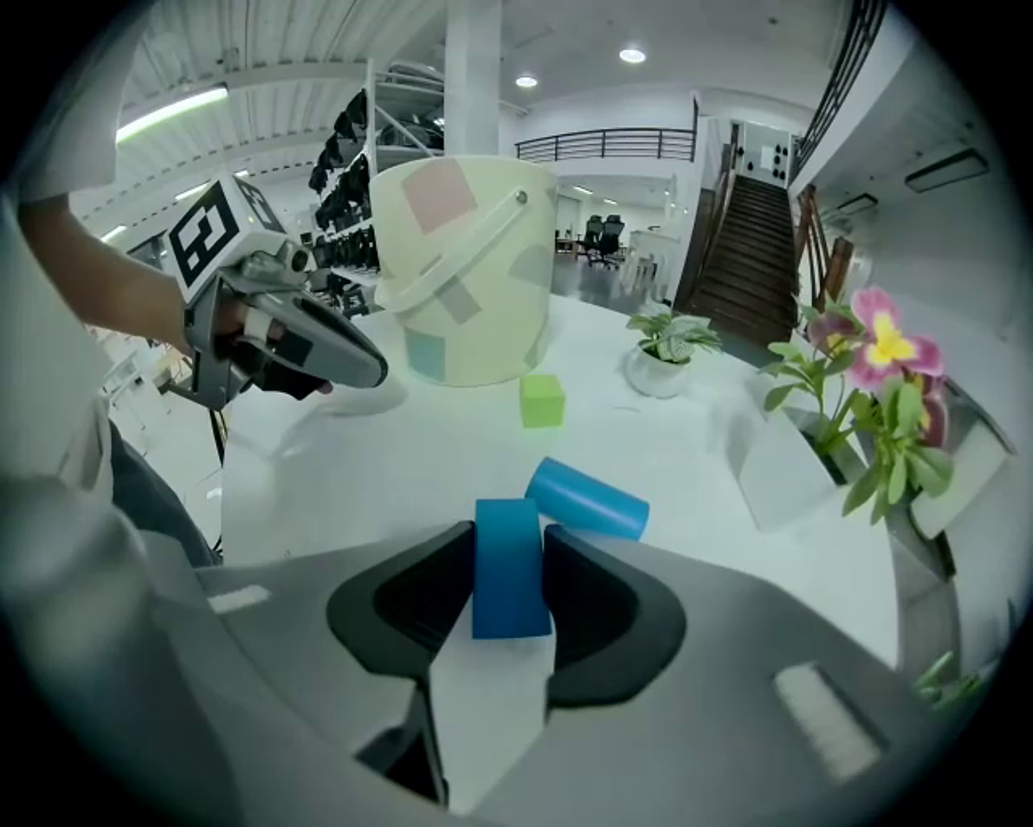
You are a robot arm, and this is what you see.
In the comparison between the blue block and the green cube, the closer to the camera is the blue block.
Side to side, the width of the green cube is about 3 centimeters.
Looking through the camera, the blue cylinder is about 11 centimeters away.
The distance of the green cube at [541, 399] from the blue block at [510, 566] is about 11 centimeters.
